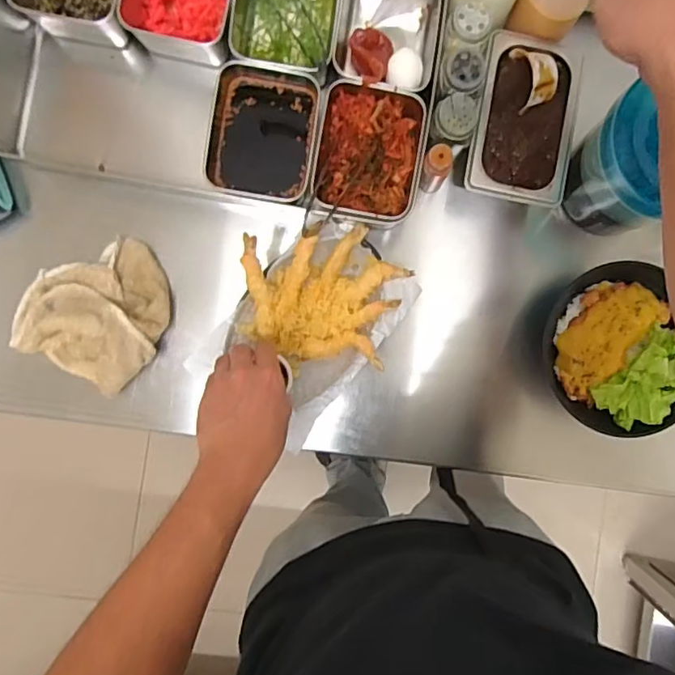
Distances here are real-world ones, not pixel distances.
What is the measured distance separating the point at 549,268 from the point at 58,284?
589mm

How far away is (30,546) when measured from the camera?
6.094 feet

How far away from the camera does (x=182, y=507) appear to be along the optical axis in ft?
1.430

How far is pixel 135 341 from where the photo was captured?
583 mm

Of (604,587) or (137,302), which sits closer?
(137,302)

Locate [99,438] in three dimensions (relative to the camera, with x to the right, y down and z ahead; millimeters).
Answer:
(-772, 331, 1900)

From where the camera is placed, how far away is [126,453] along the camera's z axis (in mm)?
1970

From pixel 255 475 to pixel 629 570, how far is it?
1.264 m

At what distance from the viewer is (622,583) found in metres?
1.284

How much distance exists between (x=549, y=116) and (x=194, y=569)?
53.4 centimetres

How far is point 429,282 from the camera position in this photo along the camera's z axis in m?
1.218

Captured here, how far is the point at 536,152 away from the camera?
0.549 meters

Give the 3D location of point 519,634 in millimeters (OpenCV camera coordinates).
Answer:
(106, 172, 305)

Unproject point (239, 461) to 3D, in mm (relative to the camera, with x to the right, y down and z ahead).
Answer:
(-78, 101, 456)

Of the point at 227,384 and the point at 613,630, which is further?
the point at 613,630

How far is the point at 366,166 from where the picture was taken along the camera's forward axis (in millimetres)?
573

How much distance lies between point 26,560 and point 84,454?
1.231 ft

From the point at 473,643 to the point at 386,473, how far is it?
101.6 centimetres

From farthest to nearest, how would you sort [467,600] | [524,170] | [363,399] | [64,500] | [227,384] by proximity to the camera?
[64,500]
[363,399]
[524,170]
[227,384]
[467,600]

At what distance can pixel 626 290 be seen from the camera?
546mm

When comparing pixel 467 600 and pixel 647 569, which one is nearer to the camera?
pixel 467 600

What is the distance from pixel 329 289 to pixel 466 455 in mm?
596

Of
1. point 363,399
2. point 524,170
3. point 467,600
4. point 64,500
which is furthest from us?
point 64,500
